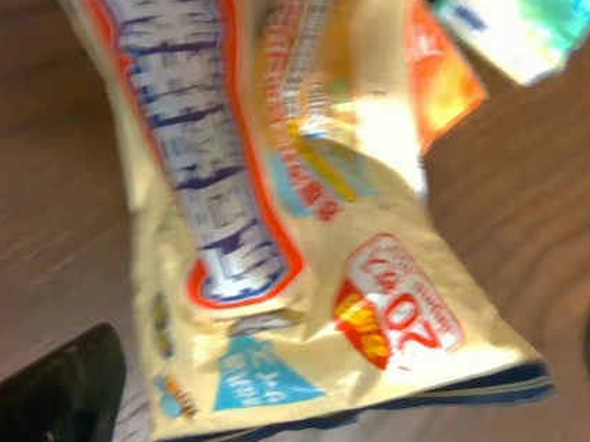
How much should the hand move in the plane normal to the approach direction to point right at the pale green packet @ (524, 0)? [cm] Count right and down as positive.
+6.8, -6.4
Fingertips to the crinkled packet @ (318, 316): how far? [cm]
4.4
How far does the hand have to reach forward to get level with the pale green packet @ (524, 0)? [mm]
113
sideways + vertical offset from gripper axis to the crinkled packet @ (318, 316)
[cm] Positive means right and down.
-0.7, +2.2
